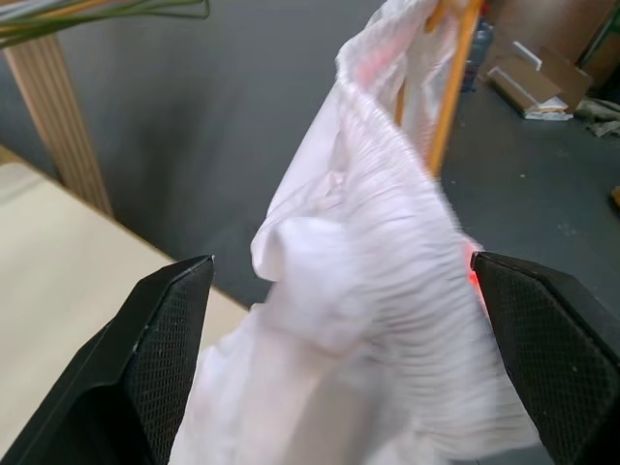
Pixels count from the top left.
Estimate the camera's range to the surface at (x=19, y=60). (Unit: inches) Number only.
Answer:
13.2
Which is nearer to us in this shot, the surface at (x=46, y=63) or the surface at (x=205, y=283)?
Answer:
surface at (x=205, y=283)
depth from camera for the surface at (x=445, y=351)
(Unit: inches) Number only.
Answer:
3.5
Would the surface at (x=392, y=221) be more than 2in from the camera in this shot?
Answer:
yep
